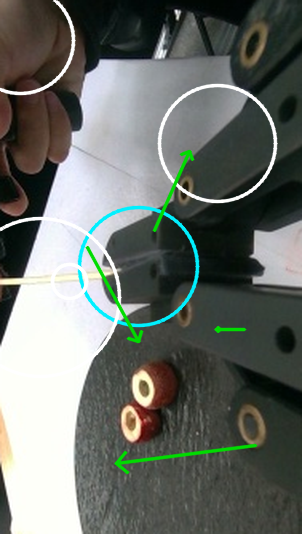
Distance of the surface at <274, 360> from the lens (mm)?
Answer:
Approximately 54mm.
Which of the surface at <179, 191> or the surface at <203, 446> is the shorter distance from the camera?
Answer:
The surface at <179, 191>.
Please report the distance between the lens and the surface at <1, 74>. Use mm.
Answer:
Approximately 189mm.
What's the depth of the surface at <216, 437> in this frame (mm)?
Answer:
Approximately 190mm.
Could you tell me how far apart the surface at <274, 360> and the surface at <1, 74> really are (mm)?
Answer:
Approximately 202mm.
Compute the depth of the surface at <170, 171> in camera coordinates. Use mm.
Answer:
Approximately 292mm.
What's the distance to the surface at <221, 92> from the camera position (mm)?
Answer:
Approximately 262mm.
